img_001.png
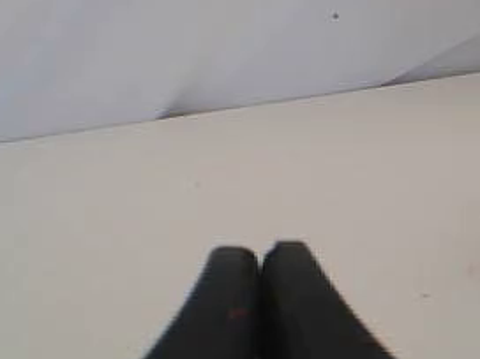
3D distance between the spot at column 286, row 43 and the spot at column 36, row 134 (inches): 8.2
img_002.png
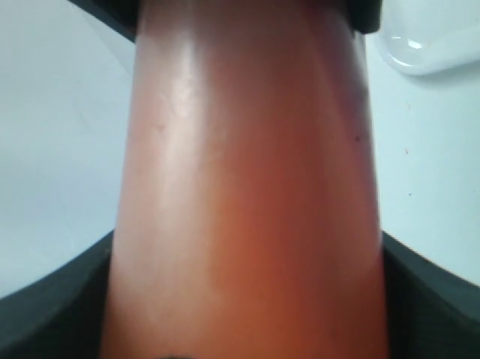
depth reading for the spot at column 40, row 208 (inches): 16.4
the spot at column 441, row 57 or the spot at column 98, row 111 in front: spot at column 441, row 57
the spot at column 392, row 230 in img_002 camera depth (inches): 12.2
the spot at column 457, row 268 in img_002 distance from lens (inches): 10.6
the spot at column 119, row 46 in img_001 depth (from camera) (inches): 25.3
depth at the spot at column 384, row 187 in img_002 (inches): 11.9
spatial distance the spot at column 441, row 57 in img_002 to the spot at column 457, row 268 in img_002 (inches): 6.0
